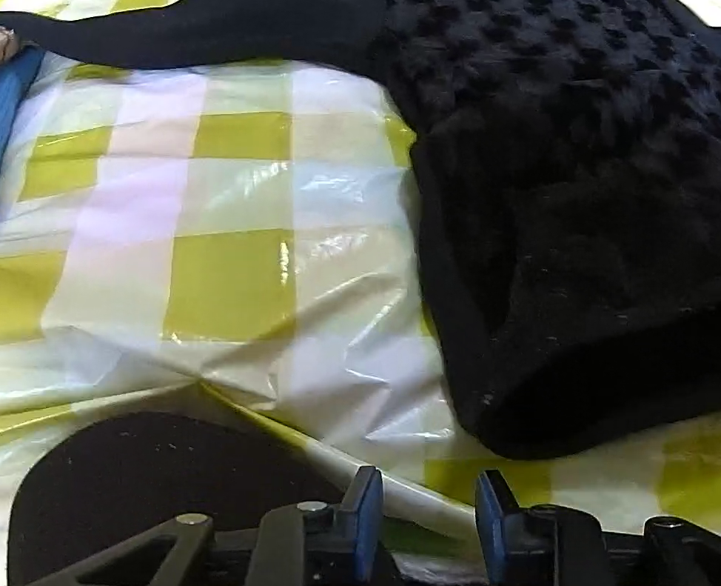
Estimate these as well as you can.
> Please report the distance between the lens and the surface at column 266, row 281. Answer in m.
Estimated at 0.222 m.
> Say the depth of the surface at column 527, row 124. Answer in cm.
Somewhere near 25.8 cm.
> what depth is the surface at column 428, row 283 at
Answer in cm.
I'd estimate 22.3 cm.
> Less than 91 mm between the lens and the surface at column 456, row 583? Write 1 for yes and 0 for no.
0
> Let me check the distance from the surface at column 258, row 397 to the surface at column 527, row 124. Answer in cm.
They're about 18.1 cm apart.
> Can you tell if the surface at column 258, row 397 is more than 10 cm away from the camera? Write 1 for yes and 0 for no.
1
